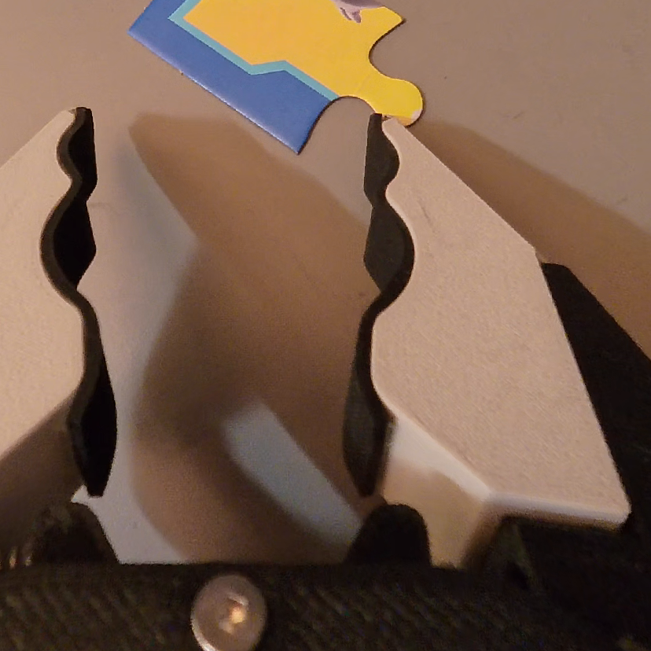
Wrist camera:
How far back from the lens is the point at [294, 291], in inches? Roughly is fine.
It's about 6 inches away.

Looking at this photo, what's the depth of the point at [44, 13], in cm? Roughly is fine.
15 centimeters from the camera.

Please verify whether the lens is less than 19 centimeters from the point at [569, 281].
Yes

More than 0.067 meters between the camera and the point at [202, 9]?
Yes

